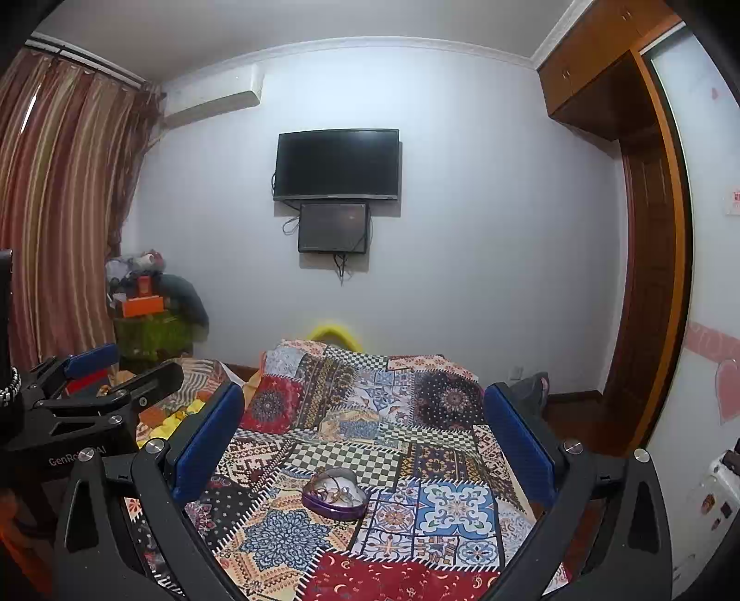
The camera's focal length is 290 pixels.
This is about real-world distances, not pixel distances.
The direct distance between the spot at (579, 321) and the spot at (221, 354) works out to 2.56 m.
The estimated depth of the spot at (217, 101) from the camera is 1.45 m.
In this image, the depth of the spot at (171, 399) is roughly 0.94 m.
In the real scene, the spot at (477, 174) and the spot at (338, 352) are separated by 1.32 m, point to point.
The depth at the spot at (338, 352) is 1.08 m.
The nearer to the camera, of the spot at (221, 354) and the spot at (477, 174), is the spot at (477, 174).
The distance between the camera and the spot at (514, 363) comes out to 1.68 m.
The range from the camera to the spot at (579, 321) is 1.57 m.
